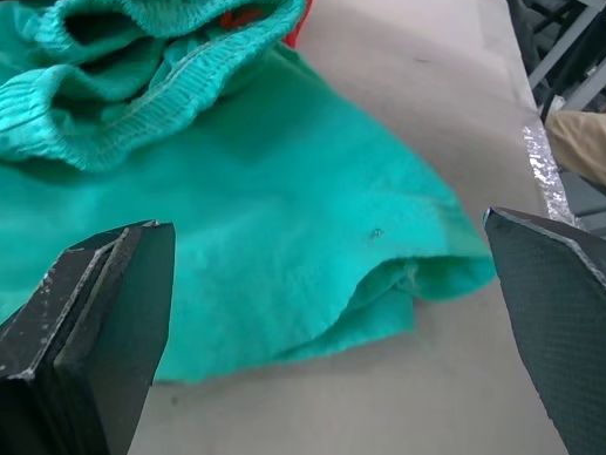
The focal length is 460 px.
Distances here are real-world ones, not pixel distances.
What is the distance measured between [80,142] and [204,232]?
5.0 cm

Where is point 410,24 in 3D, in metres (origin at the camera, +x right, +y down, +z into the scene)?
(0.095, -0.180, 0.406)

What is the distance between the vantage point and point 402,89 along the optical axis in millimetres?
318

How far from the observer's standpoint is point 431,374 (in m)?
0.171

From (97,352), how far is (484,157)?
0.915ft

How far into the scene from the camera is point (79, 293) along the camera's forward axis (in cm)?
6.3

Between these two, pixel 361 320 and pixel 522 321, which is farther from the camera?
pixel 361 320

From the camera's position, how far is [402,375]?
0.548 feet

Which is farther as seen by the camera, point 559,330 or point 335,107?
point 335,107

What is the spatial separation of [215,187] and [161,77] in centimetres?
4.7

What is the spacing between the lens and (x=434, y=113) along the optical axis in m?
0.311

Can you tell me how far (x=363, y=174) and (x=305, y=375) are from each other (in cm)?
8.2

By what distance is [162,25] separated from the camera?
0.571 ft

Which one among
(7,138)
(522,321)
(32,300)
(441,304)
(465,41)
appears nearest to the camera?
(32,300)

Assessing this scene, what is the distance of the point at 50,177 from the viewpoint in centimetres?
14.9

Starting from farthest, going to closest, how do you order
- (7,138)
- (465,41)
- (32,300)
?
1. (465,41)
2. (7,138)
3. (32,300)

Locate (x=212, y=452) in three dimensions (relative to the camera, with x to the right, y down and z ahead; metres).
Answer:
(-0.025, 0.063, 0.131)

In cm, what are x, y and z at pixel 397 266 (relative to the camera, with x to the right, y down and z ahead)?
(3.4, 1.4, 16.7)

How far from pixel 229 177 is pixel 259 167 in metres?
0.016

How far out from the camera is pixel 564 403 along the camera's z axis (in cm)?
7.5

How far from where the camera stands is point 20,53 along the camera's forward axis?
0.530ft

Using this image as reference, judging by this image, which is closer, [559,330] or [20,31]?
[559,330]

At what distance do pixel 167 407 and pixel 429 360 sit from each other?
0.095 m
